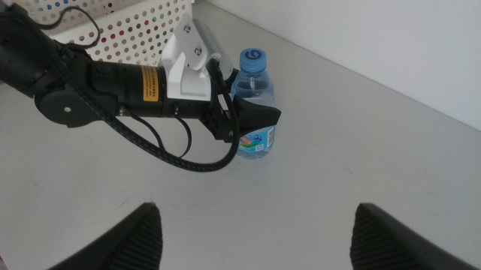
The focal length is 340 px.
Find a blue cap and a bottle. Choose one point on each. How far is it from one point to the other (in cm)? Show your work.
Blue cap: pixel (252, 55), depth ≈ 41.2 cm
Bottle: pixel (252, 86), depth ≈ 41.7 cm
Gap in the image plane ≈ 3.7 cm
Depth gap = 41.7 - 41.2 = 0.5 cm
Distance = √(gap in the image plane² + depth gap²) = √(3.7² + 0.5²) = 3.7 cm
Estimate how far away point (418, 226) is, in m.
0.438
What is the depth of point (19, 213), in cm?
45.5
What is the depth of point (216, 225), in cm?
44.1
